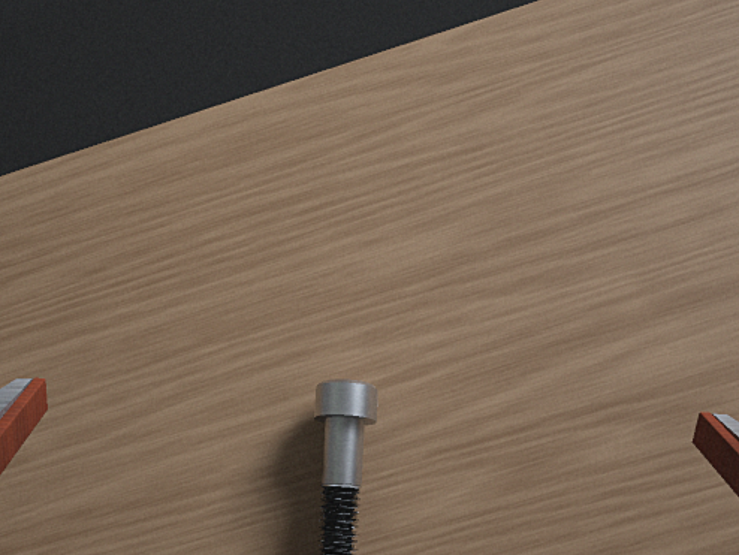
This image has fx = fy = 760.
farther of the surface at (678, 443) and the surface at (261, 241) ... surface at (261, 241)
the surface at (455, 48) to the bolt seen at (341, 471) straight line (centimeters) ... 10.4
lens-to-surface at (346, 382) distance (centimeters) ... 14.6
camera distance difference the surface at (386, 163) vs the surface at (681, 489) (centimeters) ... 3.1
